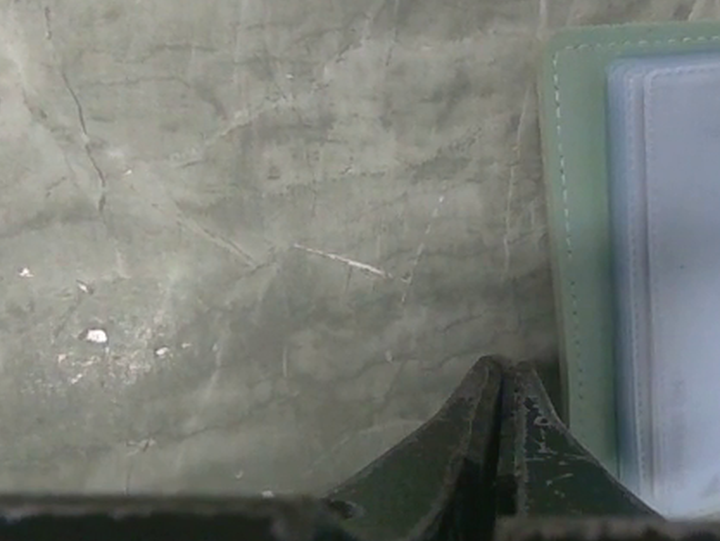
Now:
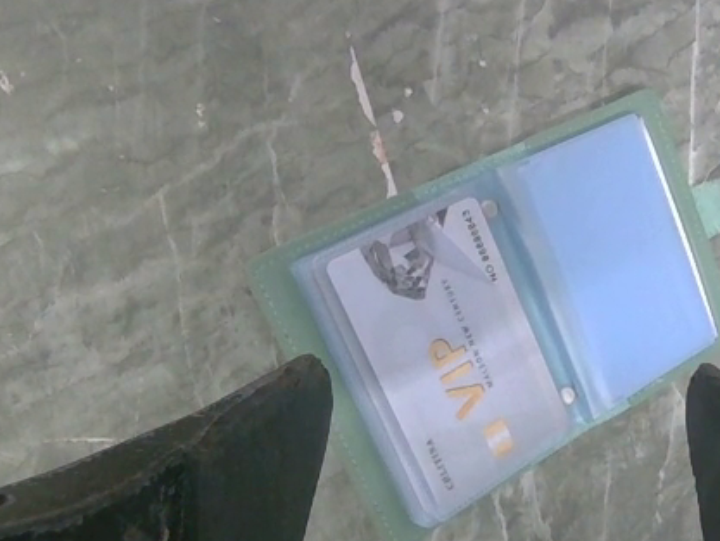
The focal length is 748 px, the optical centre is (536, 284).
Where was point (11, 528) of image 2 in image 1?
on the gripper
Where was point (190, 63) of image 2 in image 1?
out of view
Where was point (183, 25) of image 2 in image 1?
out of view
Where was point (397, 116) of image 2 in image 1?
out of view
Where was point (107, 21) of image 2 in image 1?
out of view
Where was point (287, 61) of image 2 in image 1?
out of view
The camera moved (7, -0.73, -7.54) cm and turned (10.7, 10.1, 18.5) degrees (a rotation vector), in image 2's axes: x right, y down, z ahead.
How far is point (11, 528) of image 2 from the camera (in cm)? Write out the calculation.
In image 1: it moves with the camera, so can't triangulate
Depth ≈ 6.5 cm
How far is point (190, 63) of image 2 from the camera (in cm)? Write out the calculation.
In image 1: out of view, so can't triangulate
Depth ≈ 21.4 cm
